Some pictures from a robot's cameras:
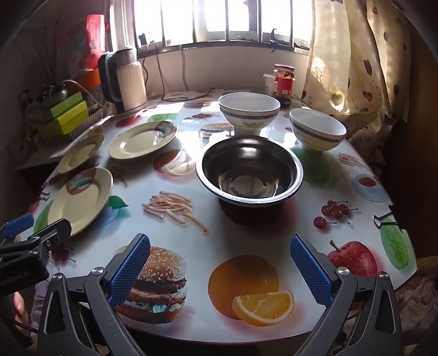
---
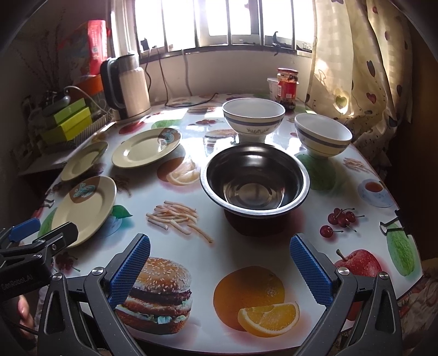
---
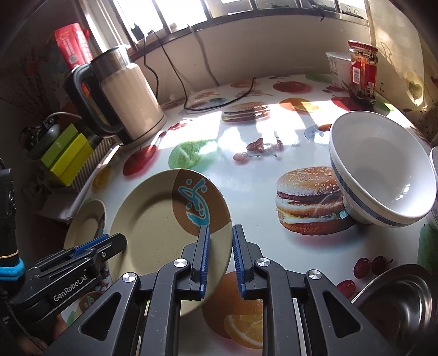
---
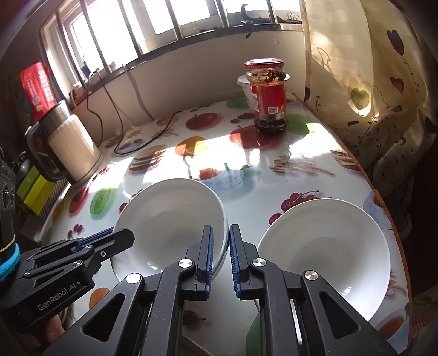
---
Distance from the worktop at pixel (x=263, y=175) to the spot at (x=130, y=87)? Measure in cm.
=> about 52.4 centimeters
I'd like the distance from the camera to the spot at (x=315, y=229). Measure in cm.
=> about 11.7 centimeters
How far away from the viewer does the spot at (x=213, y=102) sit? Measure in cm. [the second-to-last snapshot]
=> about 36.6 centimeters
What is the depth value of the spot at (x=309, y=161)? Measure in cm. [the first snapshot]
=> about 25.4 centimeters
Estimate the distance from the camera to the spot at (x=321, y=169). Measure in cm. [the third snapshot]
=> about 16.7 centimeters
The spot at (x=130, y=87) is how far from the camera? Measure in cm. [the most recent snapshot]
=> about 43.7 centimeters
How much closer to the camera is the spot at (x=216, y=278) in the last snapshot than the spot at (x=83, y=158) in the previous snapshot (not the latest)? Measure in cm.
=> 21.8 centimeters
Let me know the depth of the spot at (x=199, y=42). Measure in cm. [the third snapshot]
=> about 37.2 centimeters
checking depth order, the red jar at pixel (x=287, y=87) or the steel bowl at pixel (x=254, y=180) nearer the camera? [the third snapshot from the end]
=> the steel bowl
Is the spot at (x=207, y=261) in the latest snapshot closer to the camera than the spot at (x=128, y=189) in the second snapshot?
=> yes
